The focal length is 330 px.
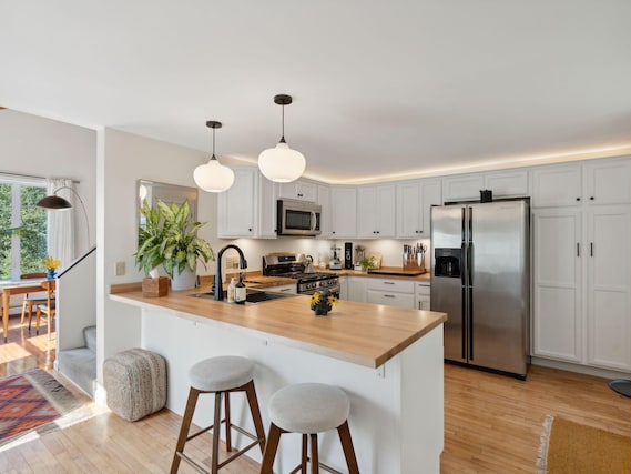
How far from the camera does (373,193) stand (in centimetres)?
508

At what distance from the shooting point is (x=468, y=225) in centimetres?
373

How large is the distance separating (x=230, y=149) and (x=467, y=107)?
7.82ft

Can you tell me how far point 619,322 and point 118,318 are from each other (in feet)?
15.8

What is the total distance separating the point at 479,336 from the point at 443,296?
22.1 inches

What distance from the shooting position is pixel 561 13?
4.72 ft

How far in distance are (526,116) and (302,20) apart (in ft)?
6.78

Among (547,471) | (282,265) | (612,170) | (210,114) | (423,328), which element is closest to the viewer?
(423,328)

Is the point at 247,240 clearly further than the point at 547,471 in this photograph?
Yes

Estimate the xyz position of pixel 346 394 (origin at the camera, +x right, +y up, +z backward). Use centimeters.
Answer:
(16, -81, -170)

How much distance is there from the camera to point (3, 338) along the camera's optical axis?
15.3 feet

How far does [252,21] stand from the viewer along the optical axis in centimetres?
149

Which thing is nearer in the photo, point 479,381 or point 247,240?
point 479,381

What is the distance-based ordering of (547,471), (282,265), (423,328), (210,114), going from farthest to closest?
1. (282,265)
2. (210,114)
3. (547,471)
4. (423,328)

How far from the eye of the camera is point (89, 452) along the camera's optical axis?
2253 mm

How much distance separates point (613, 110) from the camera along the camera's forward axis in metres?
2.51

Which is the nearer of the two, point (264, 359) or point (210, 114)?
point (264, 359)

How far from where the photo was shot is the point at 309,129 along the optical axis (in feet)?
9.74

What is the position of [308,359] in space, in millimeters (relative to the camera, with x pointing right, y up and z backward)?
(-37, -697, -1898)

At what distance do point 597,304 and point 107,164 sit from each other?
4.94m

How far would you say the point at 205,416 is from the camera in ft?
8.16

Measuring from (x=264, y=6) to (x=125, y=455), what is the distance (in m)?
2.76

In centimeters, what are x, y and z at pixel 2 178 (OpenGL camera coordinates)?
(-520, 98, -560)
